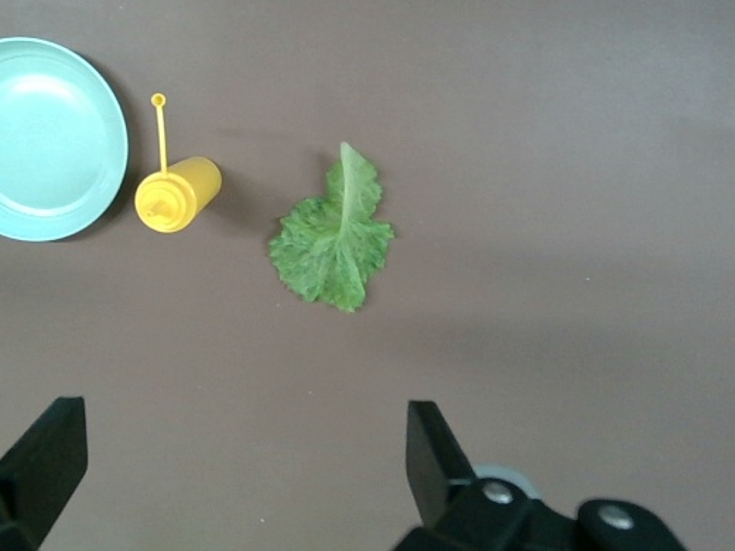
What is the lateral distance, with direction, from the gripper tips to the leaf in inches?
Right: 2.2 in.

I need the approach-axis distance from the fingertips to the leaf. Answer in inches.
15.1 in.

